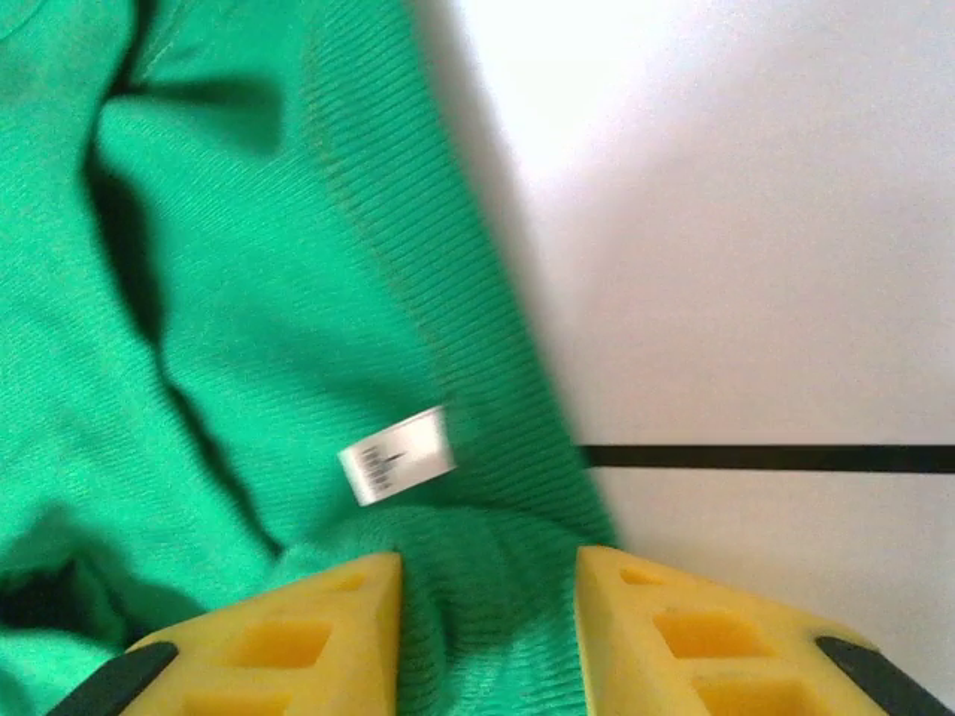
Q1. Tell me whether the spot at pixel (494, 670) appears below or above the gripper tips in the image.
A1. The spot at pixel (494, 670) appears below the gripper tips in the image.

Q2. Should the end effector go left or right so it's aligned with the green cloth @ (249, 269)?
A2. I'd say left.

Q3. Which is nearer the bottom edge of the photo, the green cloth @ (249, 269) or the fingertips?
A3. The fingertips are nearer the bottom of the photo than the green cloth @ (249, 269).

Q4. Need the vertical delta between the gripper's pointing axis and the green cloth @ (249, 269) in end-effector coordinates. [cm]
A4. Offset is 3.5 cm up.

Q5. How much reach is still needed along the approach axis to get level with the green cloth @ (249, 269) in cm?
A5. 5.3 cm from the fingertips.

